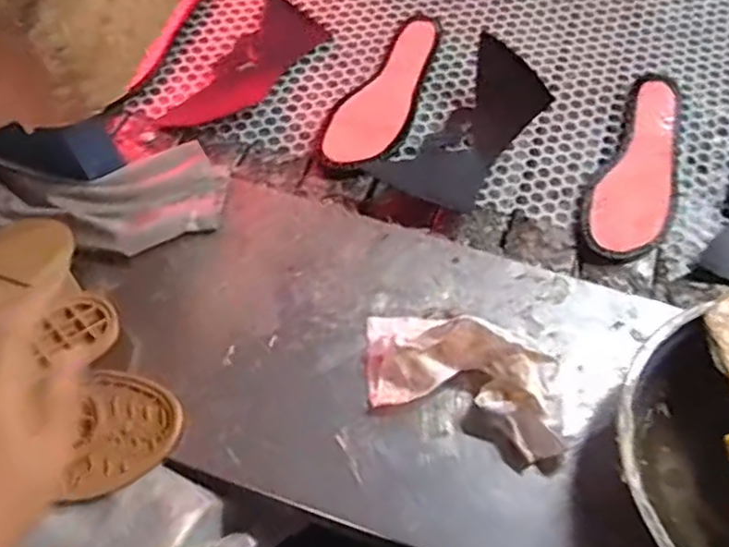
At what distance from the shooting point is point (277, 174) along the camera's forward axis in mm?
622

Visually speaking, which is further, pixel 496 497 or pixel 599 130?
pixel 599 130

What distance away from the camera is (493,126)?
0.627 meters

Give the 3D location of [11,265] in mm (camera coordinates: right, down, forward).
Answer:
(-260, -6, 496)

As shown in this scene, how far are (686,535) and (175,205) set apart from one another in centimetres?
45.0

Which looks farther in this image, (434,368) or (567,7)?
(567,7)

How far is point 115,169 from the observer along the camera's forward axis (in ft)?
1.825

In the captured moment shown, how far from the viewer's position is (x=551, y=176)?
612 millimetres

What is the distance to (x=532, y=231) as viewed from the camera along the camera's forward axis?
1.929ft

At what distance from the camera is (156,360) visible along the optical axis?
1.658ft

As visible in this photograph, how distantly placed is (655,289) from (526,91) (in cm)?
22.0

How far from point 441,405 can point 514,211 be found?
0.209 metres

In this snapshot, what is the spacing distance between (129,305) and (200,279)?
5.7 cm

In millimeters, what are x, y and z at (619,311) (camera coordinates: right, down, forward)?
(203, 30, 517)

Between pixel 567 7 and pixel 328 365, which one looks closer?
pixel 328 365

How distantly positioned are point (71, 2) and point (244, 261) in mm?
223

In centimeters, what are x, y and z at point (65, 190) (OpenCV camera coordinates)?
(-24.6, -6.9, 54.8)

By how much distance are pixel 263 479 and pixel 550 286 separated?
0.263 meters

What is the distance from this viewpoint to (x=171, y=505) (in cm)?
44.5

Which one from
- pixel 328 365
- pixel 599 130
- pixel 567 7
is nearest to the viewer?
pixel 328 365

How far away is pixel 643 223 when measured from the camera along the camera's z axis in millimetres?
579

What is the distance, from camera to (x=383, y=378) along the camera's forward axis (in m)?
0.488

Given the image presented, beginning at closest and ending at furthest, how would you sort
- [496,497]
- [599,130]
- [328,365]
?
[496,497] → [328,365] → [599,130]
